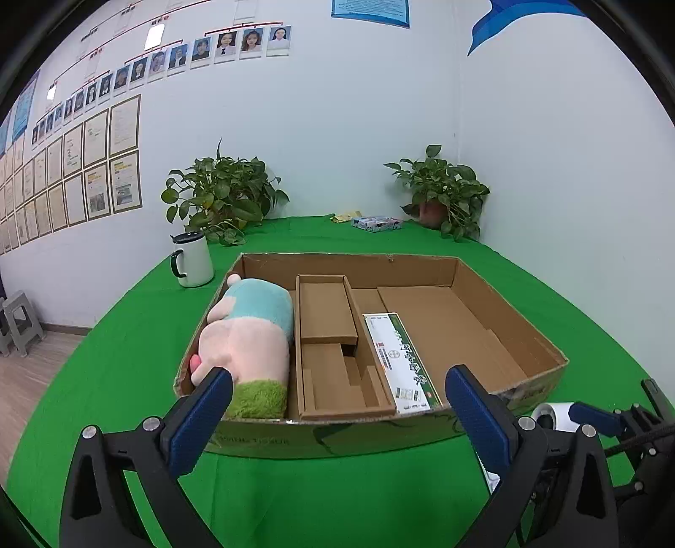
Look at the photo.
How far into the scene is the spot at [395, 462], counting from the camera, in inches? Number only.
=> 9.8
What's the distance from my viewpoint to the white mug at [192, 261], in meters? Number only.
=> 0.576
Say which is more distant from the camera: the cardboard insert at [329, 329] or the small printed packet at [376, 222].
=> small printed packet
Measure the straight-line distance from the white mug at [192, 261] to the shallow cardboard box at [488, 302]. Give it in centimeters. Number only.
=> 68.1
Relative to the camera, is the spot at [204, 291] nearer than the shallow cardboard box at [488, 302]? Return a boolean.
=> False
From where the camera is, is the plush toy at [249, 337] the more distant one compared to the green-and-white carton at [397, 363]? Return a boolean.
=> False
